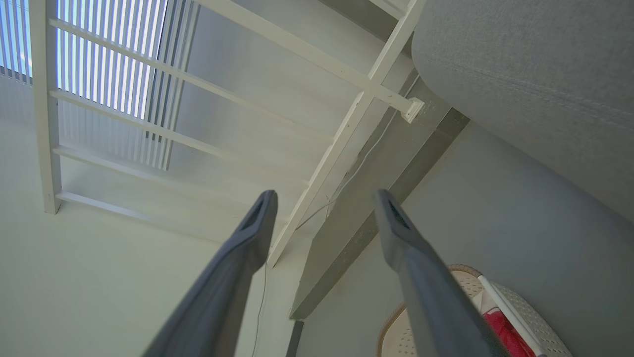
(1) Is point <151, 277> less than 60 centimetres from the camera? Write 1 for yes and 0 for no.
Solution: 0
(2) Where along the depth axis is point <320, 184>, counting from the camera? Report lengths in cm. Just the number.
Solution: 89.4
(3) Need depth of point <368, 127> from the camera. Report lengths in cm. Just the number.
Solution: 102.9
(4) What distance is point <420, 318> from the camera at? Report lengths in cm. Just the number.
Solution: 6.5
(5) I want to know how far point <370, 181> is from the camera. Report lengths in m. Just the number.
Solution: 0.879
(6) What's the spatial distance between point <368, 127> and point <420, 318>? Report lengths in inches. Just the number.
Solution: 40.0
